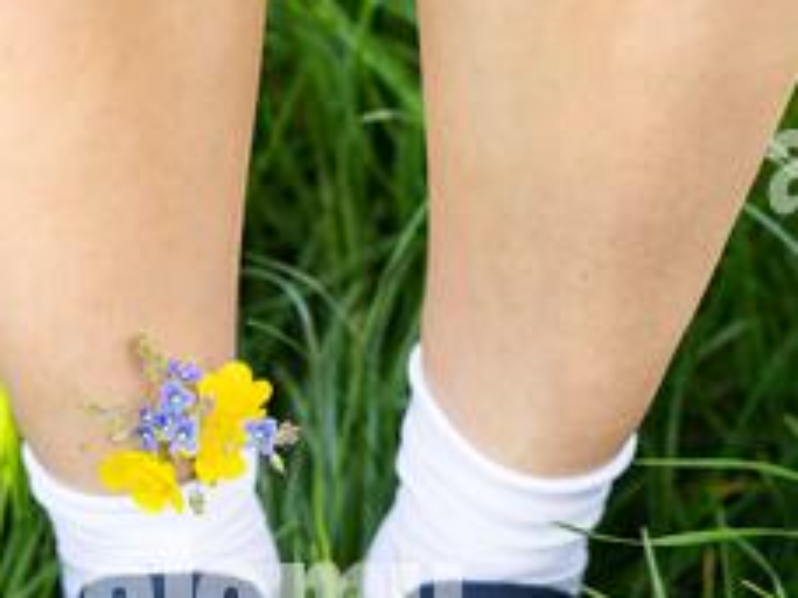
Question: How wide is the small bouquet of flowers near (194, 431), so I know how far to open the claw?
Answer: around 6 centimetres

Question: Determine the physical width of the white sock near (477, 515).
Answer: around 7 centimetres

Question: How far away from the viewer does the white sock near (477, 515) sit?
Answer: around 93 centimetres

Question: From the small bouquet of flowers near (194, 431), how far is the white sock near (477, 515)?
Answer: around 10 centimetres

